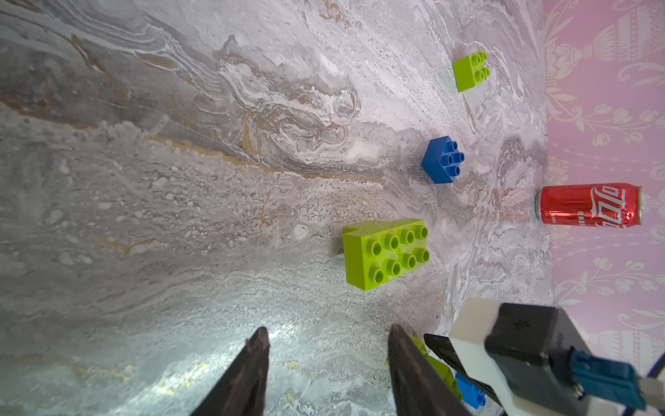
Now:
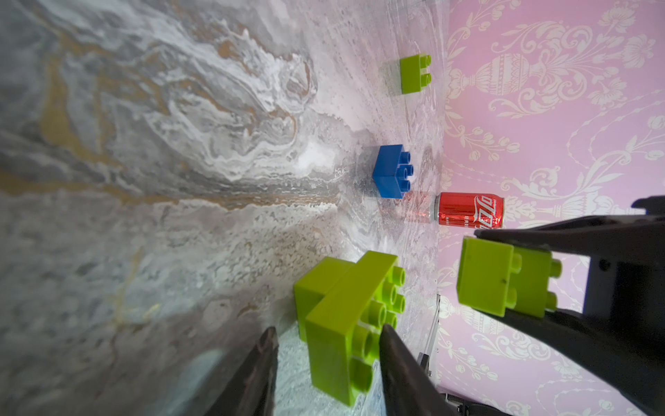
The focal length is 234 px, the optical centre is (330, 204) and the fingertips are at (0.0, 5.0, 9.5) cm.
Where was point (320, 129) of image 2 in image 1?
[364, 132]
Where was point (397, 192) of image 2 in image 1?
[446, 178]
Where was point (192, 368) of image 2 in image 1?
[289, 254]
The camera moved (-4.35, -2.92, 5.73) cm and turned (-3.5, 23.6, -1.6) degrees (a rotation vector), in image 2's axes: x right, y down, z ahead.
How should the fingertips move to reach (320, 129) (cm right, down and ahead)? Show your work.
In image 1: (364, 132)
Lens distortion: small
Corrected for the turn = (364, 132) rotated by (3.5, -23.6, 1.6) degrees = (268, 113)
Shift in x = 268 - 320 = -52 px
Pixels from centre = 268 - 330 = -62 px
Depth = (focal length * move right - pixels from centre * move ahead) / shift = (234 * (-4.35) - (-62) * 5.73) / (-52) = (-1017.9 - (-355.26)) / (-52) = -662.64 / (-52) = 12.7 cm
Right of the camera: about -0.5 cm
Down from the camera: about -3.8 cm
From the fingertips = (right, down, depth) - fingertips = (-0.5, -3.8, 12.7) - (0.0, 5.0, 9.5) = (-0.5, -8.8, 3.2) cm
Would closing now pinch that exact spot? no
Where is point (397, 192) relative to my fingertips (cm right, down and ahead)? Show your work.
In image 1: (446, 178)
Lens distortion: small
Corrected for the turn = (446, 178) rotated by (3.5, -23.6, 1.6) degrees = (343, 168)
Shift in x = 343 - 397 = -54 px
Pixels from centre = 343 - 330 = 13 px
Depth = (focal length * move right - pixels from centre * move ahead) / shift = (234 * (-4.35) - 13 * 5.73) / (-54) = (-1017.9 - 74.49) / (-54) = -1092.39 / (-54) = 20.2 cm
Right of the camera = (x - centre x) * depth / focal length = (397 - 330) * 20.2 / 234 = 5.8 cm
Down from the camera = (y - centre y) * depth / focal length = (192 - 204) * 20.2 / 234 = -1.0 cm
From the fingertips = (right, down, depth) - fingertips = (5.8, -1.0, 20.2) - (0.0, 5.0, 9.5) = (5.8, -6.0, 10.7) cm
Would closing now pinch that exact spot? no
